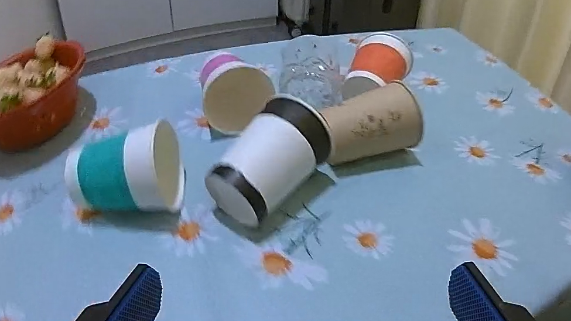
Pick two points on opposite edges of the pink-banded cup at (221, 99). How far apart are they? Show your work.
Real size ≈ 7.0 cm
Edges: (205, 118), (252, 65)
Size in the image = √((252 - 205)² + (118 - 65)²) = 71 px
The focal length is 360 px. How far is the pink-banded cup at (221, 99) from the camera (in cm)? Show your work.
Distance from the camera = focal length × real size / size in the image = 360 × 7.0 / 71 = 35.5 cm
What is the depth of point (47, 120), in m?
0.328
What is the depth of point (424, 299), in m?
0.244
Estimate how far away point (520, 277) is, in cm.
25.5
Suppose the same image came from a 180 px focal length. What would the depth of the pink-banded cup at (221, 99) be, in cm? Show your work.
Distance from the camera = focal length × real size / size in the image = 180 × 7.0 / 71 = 17.7 cm
